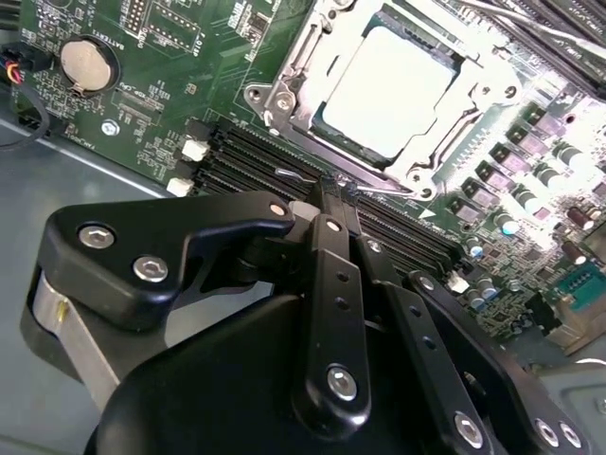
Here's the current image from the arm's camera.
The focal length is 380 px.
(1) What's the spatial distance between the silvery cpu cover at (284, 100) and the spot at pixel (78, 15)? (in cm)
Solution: approximately 8.8 centimetres
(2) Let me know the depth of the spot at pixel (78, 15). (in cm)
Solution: approximately 14.9 centimetres
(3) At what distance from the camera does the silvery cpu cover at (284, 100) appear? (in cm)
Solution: approximately 15.8 centimetres
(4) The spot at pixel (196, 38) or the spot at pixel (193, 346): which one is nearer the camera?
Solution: the spot at pixel (193, 346)
